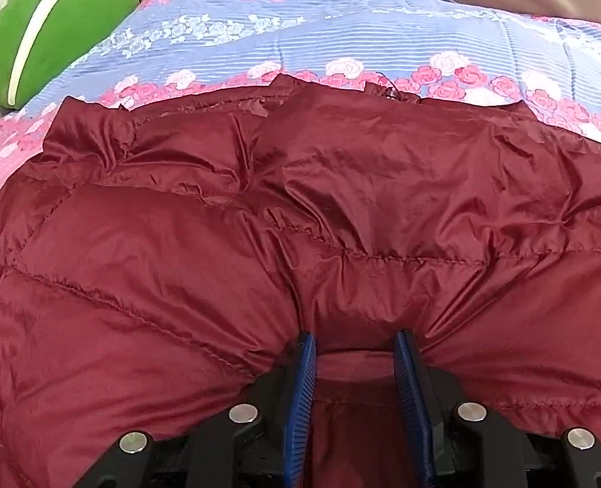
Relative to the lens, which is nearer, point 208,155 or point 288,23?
point 208,155

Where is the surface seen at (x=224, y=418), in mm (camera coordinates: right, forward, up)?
(-18, 75, -39)

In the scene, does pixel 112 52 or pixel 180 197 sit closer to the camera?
pixel 180 197

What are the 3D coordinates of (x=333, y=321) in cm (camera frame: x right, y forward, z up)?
(1.1, 11.9, -2.6)

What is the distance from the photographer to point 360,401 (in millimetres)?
106

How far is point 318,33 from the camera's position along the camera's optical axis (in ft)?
1.223

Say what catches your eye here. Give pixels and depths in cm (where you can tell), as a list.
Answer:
- green pillow (47, 29)
- puffy dark red jacket (380, 223): 13.0 cm

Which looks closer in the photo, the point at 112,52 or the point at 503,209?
the point at 503,209

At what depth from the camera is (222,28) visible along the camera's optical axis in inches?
18.36

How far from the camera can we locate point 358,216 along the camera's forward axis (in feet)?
0.432

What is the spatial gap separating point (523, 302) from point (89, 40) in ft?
2.450

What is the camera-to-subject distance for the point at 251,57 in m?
0.387

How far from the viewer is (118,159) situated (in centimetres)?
19.1

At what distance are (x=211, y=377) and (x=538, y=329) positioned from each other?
10.7 cm

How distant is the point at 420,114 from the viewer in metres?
0.153

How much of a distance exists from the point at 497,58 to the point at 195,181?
0.313 m

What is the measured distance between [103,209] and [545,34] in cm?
48.1

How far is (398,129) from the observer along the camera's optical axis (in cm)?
14.2
